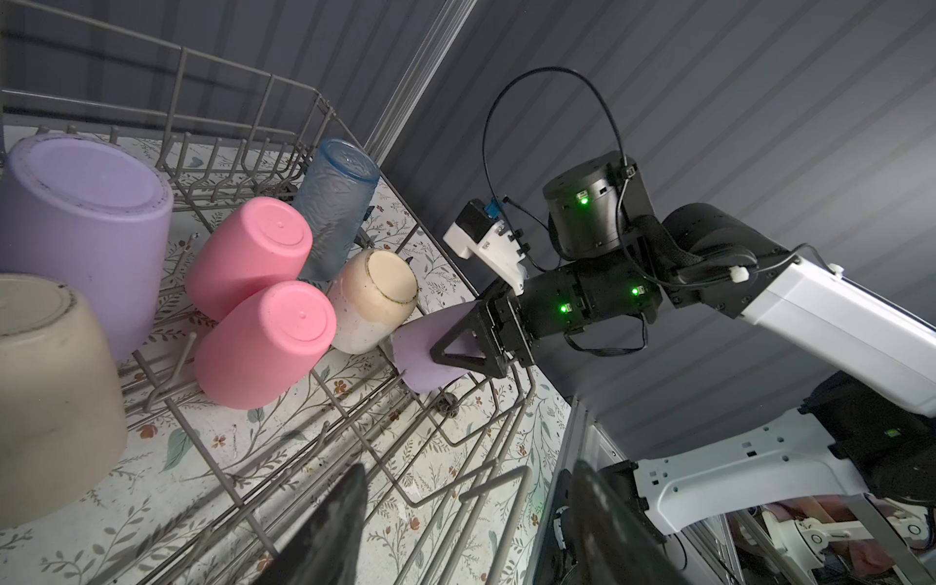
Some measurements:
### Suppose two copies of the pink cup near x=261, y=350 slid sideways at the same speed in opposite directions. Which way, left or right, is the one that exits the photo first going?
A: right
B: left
B

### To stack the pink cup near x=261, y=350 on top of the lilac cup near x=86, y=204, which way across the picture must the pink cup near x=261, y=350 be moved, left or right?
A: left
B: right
A

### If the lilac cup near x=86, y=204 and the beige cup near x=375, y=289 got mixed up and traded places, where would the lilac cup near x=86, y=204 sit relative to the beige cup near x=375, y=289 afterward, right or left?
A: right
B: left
A

